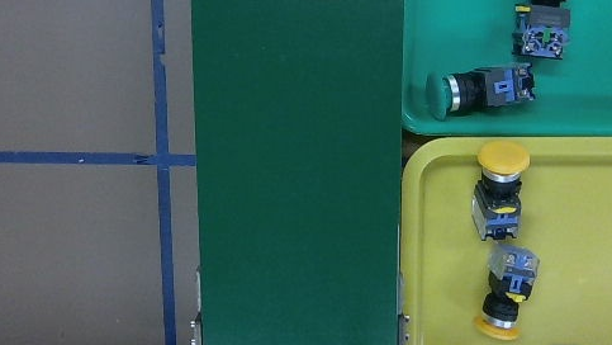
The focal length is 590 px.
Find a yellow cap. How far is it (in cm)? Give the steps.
Location: (503, 157)
Edges: (478, 157), (529, 157)
Size in the image = 529 - 478 = 51 px
True size ≈ 3.7 cm
Distance = focal length · true size / size in the image = 590 · 3.7 / 51 = 42.8 cm
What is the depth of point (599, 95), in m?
0.494
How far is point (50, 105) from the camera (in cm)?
48.8
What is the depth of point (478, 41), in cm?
48.5
